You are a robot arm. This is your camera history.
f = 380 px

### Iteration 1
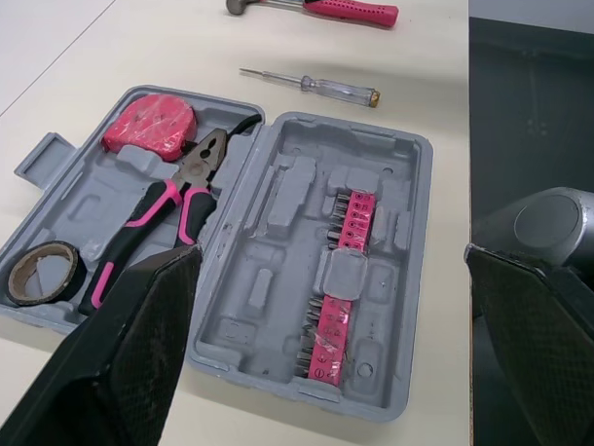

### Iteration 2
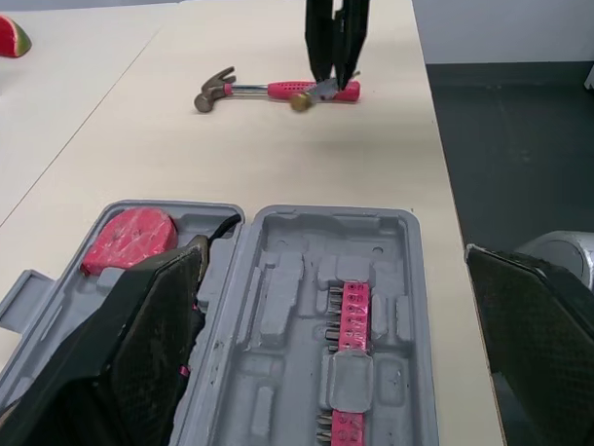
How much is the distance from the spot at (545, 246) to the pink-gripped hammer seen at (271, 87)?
approx. 315mm
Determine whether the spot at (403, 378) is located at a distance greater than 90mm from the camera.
yep
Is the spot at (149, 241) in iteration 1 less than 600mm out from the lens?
yep
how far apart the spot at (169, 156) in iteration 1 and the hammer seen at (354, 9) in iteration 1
approx. 255mm
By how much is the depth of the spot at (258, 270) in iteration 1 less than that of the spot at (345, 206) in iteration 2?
51mm
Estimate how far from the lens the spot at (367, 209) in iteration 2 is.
approx. 280mm
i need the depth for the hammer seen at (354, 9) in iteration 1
approx. 392mm
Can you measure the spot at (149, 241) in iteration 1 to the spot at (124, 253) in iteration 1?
approx. 17mm
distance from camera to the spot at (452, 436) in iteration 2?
approx. 198mm
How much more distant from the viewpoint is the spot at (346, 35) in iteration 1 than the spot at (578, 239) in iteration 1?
approx. 67mm
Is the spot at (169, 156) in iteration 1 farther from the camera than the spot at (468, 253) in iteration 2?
yep
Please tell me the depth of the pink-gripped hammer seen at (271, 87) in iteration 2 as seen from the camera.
approx. 418mm
